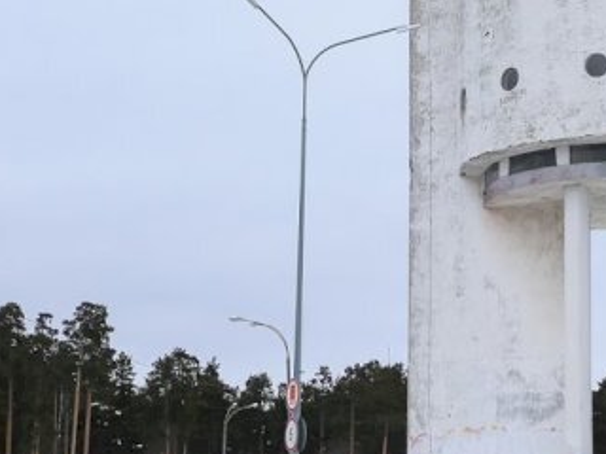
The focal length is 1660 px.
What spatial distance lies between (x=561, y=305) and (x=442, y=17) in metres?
11.6

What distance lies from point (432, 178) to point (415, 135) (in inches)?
74.1

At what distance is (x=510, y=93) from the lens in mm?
54400

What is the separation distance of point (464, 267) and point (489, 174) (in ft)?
12.5

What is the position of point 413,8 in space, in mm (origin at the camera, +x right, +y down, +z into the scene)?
(4156, -8206, 61990)

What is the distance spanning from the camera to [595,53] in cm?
5253

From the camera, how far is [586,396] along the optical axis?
2097 inches

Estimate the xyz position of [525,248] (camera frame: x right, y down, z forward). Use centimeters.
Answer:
(791, 77, 5869)

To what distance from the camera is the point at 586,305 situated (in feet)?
176

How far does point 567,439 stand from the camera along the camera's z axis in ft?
175

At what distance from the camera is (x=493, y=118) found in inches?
2165

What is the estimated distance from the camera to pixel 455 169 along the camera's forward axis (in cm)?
5955

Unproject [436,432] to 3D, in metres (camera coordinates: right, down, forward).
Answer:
(4.79, 7.37, 59.46)

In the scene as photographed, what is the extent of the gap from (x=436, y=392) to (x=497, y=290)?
170 inches

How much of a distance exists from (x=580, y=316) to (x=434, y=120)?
10.7 metres

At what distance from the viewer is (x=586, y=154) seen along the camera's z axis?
174ft

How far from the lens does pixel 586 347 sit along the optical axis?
53.4m

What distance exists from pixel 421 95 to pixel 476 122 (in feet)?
17.2
